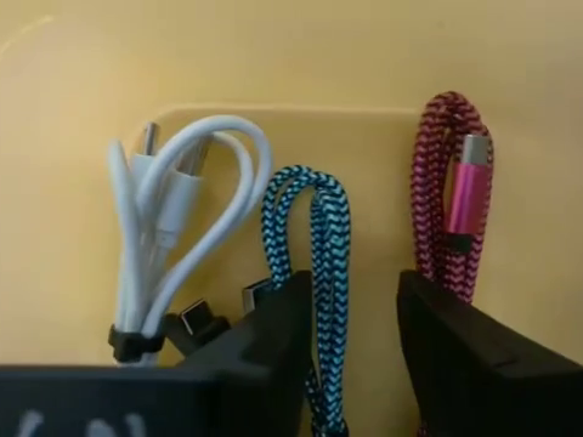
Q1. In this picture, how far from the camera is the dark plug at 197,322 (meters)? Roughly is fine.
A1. 0.10 m

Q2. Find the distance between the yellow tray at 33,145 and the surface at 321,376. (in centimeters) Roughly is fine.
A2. 10 cm

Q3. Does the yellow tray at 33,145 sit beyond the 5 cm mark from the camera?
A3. yes

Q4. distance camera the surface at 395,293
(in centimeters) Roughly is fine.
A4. 11 cm

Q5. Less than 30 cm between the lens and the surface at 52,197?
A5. yes

